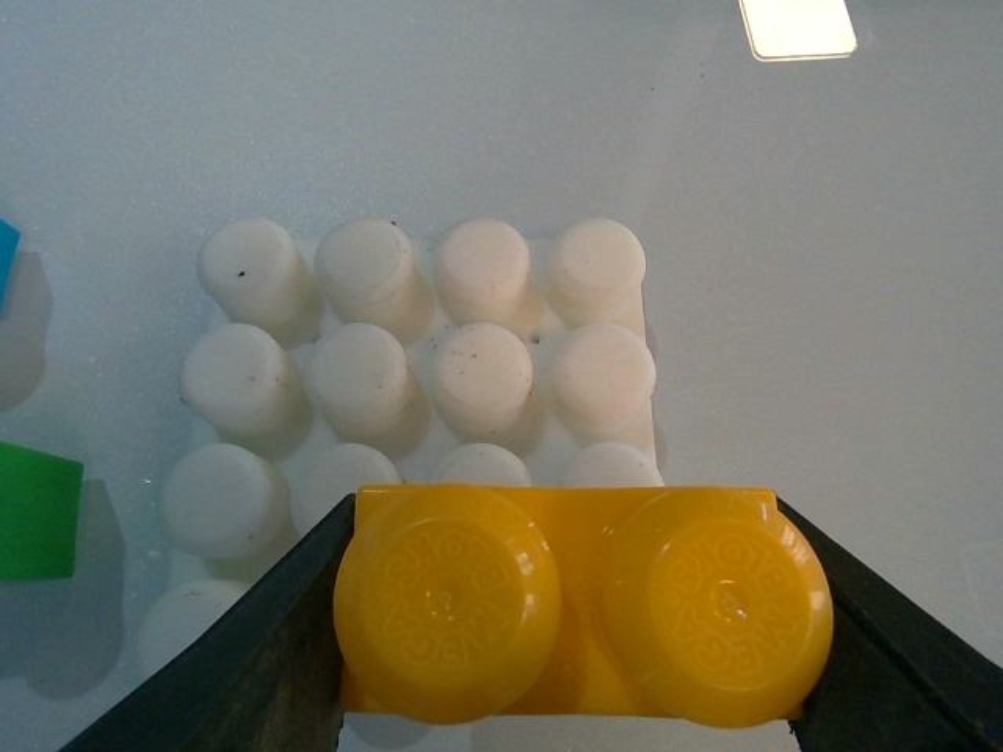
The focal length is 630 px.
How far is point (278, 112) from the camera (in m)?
0.213
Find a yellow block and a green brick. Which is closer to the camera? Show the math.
Yellow block: pixel (580, 603), depth ≈ 8.0 cm
Green brick: pixel (35, 511), depth ≈ 14.9 cm
Compare the depths: 8.0 < 14.9
Closer to the camera: yellow block
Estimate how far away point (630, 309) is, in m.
0.174
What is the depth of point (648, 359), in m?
0.155
